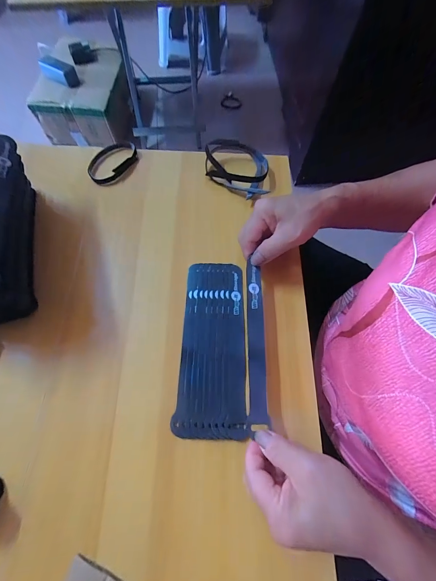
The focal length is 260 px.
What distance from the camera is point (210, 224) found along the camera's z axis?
18.76 inches

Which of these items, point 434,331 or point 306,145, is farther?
point 306,145

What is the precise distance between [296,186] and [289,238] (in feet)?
2.807

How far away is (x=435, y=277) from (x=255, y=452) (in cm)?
20.4

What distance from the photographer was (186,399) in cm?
28.9

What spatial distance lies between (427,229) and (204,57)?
1.511 metres

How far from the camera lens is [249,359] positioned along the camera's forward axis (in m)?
0.315

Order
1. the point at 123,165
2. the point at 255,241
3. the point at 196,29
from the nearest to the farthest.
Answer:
the point at 255,241
the point at 123,165
the point at 196,29

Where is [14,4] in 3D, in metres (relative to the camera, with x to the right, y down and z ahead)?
(-0.474, -0.665, 0.612)

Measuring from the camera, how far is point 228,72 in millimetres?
1413

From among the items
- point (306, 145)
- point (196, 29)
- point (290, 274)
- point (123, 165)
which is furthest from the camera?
point (196, 29)

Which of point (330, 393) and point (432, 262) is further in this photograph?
point (330, 393)

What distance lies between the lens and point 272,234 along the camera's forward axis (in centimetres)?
30.1

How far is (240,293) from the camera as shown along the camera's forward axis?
13.13 inches

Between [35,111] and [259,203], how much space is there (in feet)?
3.733

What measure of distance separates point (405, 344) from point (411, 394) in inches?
1.41

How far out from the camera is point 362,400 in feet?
0.719

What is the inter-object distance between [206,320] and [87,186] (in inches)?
10.86

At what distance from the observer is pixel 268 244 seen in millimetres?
302

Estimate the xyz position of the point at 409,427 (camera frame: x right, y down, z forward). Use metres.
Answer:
(0.131, 0.094, 0.181)

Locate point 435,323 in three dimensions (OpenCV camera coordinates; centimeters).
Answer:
(15.6, 2.4, 18.9)

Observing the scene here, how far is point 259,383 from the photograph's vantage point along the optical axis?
0.304 metres
